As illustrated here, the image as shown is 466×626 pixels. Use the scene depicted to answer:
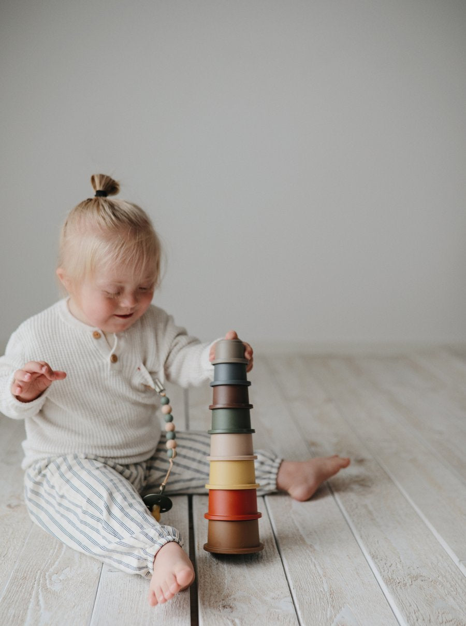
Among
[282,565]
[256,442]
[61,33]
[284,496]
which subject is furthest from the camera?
[61,33]

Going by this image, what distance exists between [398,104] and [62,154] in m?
1.33

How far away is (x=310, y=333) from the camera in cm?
276

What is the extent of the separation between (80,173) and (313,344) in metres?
1.13

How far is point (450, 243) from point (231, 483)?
2.07 m

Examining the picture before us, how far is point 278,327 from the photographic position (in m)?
2.74

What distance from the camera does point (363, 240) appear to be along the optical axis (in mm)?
2725

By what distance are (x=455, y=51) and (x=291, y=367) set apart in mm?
1409

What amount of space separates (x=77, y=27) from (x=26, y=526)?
6.42 feet

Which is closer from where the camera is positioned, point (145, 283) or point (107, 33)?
point (145, 283)

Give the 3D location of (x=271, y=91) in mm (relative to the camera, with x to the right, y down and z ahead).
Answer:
(149, -853, 2592)

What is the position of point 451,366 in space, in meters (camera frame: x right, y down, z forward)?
(0.79, 0.19, 2.43)

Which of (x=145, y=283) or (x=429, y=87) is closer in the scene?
(x=145, y=283)

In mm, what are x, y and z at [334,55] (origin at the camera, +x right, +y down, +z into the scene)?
(391, -995, 2592)

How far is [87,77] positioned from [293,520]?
76.0 inches

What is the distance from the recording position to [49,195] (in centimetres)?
254

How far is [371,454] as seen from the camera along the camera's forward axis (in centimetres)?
150

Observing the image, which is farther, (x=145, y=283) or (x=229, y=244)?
(x=229, y=244)

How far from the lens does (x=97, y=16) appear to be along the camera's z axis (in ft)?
8.09

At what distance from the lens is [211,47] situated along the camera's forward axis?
100.0 inches

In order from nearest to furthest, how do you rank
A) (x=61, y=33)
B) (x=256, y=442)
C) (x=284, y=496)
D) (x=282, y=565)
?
1. (x=282, y=565)
2. (x=284, y=496)
3. (x=256, y=442)
4. (x=61, y=33)

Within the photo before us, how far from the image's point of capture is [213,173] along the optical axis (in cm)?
262

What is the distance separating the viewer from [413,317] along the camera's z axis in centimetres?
281
